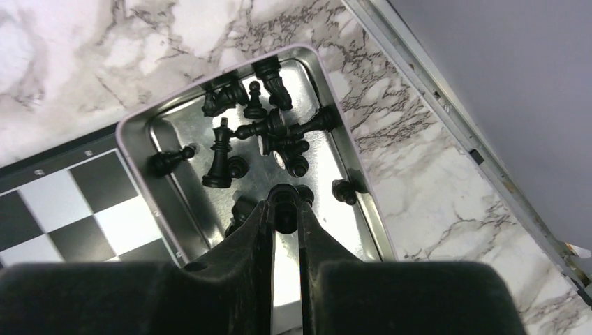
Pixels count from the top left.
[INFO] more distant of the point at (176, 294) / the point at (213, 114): point at (213, 114)
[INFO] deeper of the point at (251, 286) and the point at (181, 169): point at (181, 169)
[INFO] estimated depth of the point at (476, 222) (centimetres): 24.7
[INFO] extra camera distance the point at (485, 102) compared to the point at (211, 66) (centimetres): 4.7
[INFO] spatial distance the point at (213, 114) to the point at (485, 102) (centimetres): 21.6
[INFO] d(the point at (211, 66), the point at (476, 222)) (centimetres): 23.7
